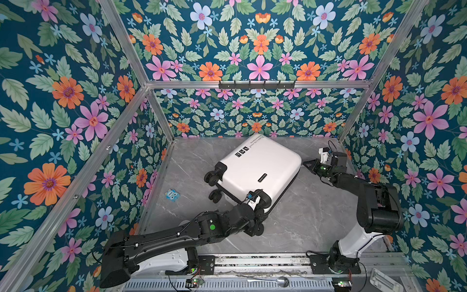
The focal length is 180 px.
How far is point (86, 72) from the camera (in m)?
0.63
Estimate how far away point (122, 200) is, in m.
0.81
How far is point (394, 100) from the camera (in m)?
0.83
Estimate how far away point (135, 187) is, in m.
0.90
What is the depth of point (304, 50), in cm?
83.0
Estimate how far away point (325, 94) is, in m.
1.01
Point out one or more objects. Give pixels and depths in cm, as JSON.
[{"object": "metal spoon", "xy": [283, 281], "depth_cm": 68.7}, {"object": "black hook rail", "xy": [230, 85], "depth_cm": 92.9}]
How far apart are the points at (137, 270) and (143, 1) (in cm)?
93.5
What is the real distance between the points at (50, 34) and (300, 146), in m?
1.18
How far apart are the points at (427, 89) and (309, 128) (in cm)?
59.8
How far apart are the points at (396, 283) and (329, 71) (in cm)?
96.4
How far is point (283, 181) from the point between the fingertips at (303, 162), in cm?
23.8
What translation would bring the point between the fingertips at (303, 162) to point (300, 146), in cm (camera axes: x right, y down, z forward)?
4.9, -9.8, 22.5
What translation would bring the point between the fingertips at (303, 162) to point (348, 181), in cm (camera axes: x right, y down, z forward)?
6.6, 5.3, -30.6
